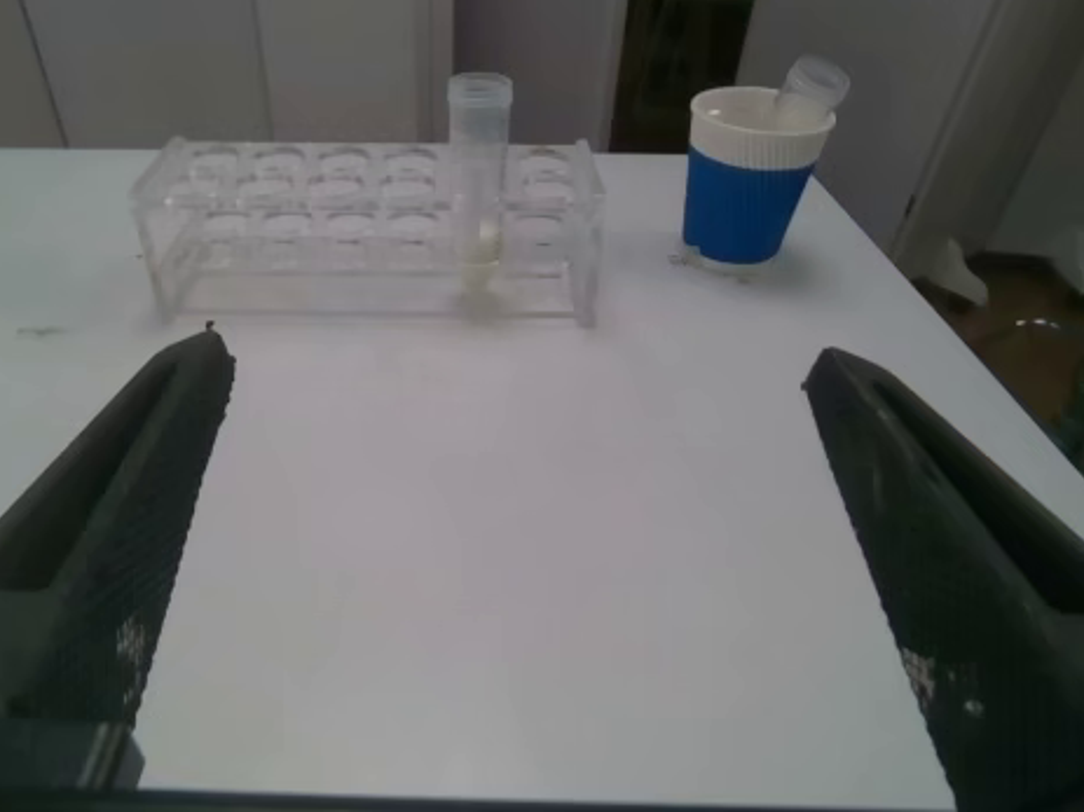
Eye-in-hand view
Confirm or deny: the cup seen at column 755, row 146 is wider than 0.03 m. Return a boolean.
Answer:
true
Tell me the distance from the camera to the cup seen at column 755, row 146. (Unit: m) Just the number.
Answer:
0.402
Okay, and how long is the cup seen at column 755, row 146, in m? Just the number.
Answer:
0.110
